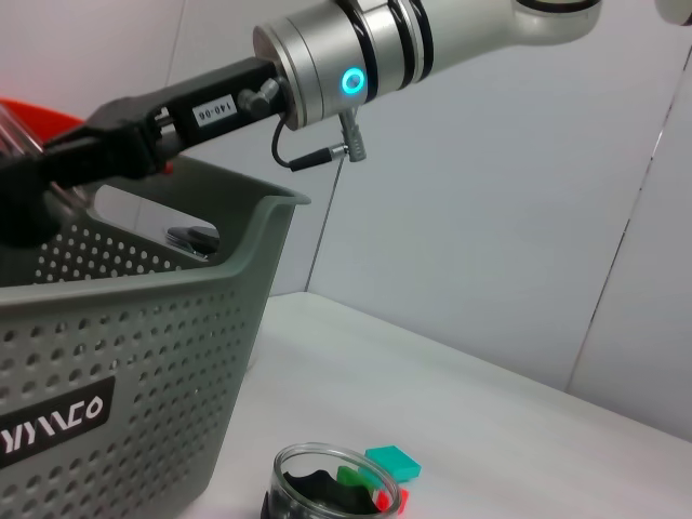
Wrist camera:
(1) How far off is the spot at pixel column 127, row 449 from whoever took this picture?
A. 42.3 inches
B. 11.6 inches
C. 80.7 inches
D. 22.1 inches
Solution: B.
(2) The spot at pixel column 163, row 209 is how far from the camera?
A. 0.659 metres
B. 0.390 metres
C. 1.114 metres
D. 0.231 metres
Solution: A.
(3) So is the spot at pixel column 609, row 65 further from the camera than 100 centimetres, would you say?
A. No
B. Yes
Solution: A.
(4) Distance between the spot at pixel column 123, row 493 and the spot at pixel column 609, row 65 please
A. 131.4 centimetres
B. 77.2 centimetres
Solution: B.
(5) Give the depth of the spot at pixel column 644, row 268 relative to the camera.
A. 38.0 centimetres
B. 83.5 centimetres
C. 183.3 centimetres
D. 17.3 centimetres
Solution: B.
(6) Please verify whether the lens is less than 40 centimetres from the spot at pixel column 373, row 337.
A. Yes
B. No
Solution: B.
